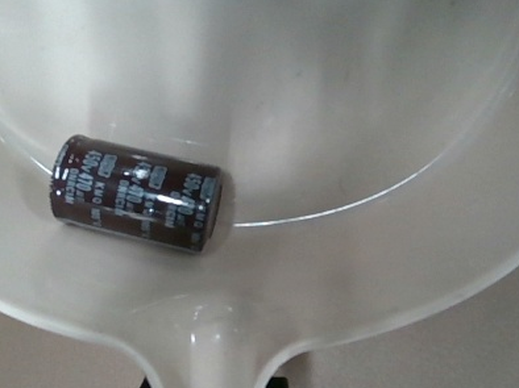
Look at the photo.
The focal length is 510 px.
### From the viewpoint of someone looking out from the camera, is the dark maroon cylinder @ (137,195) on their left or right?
Left

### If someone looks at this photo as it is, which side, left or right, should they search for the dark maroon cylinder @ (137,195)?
Left

